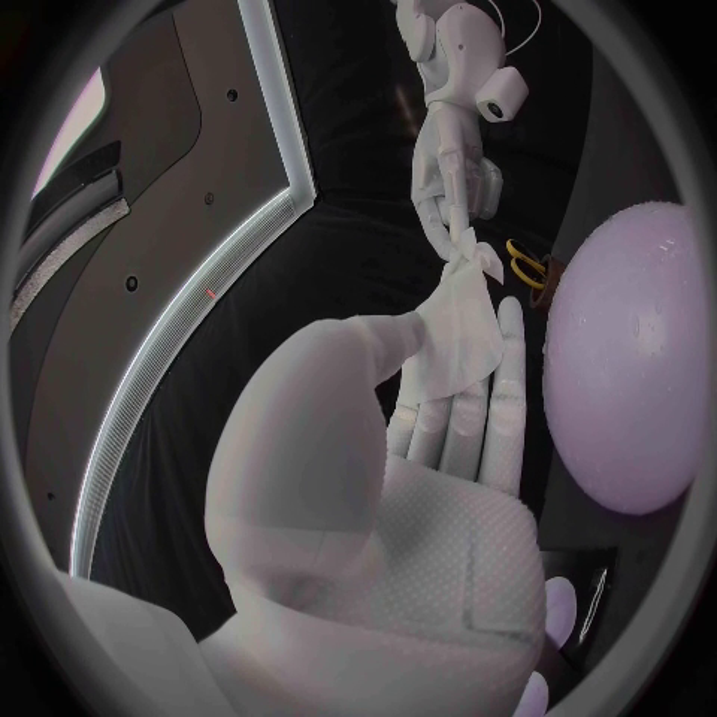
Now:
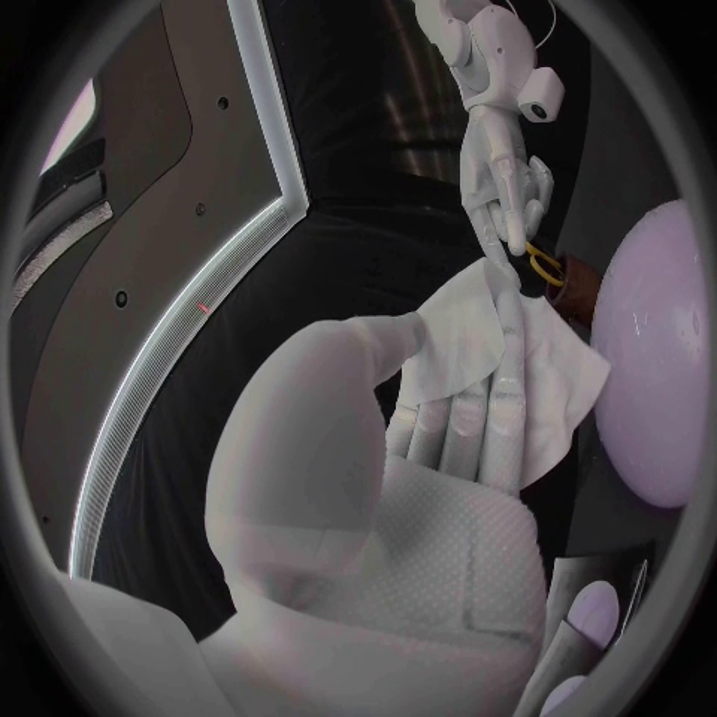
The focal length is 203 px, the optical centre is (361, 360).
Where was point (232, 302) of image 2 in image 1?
[239, 289]
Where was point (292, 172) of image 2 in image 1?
[299, 163]
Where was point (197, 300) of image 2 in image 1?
[205, 286]
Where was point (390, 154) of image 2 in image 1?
[398, 149]
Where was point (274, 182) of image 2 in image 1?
[281, 173]
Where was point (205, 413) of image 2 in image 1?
[211, 394]
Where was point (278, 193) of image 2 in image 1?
[286, 183]
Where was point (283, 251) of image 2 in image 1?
[289, 241]
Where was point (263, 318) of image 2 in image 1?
[269, 306]
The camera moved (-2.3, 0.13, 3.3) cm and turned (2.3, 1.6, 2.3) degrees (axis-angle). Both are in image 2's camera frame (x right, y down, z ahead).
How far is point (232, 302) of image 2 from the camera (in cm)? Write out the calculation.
Same point in image 1: (239, 289)
Lens distortion: too large to triangulate
Estimated depth: about 102.0 cm
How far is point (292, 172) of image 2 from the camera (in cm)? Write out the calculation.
Same point in image 1: (299, 163)
Lens distortion: too large to triangulate
Estimated depth: about 111.3 cm
